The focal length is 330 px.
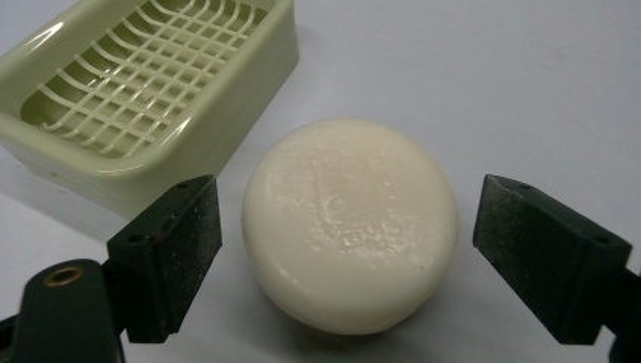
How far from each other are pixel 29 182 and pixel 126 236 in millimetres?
108

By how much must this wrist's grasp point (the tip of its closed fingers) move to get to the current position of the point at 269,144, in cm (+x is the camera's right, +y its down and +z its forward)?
(-3.1, -2.3, 3.4)

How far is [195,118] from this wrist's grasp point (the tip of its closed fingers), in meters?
0.059

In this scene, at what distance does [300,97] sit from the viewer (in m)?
0.160

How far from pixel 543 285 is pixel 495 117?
0.106 metres

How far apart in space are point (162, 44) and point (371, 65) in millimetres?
104

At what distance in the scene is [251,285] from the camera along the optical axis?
0.116 meters

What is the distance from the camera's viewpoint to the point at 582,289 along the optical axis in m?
0.064

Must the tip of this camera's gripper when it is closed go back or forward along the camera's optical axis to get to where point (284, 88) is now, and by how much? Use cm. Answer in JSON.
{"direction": "forward", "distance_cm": 5.1}

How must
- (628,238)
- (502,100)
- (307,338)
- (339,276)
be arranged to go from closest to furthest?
(339,276), (307,338), (628,238), (502,100)

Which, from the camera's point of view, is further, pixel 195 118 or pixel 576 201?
pixel 576 201

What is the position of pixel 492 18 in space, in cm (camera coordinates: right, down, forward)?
(10.3, -9.7, 19.5)

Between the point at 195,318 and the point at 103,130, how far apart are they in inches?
3.30

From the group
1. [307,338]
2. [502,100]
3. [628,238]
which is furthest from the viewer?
[502,100]

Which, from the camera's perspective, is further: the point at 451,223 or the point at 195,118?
the point at 195,118

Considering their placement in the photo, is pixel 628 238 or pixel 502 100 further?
pixel 502 100

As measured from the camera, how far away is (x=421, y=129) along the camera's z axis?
15.3cm

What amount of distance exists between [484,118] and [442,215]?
87 mm

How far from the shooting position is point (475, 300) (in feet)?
0.380

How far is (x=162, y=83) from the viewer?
148 mm

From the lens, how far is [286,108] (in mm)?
157

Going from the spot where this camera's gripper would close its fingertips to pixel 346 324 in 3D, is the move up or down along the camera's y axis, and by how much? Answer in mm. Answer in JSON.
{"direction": "down", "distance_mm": 30}

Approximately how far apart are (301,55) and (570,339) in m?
0.159

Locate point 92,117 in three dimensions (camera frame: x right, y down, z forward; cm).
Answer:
(-9.3, -2.6, 13.4)

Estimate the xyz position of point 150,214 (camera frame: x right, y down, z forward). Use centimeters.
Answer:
(-3.7, 0.7, 7.2)

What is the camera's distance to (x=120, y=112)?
137mm

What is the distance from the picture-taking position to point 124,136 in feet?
0.438
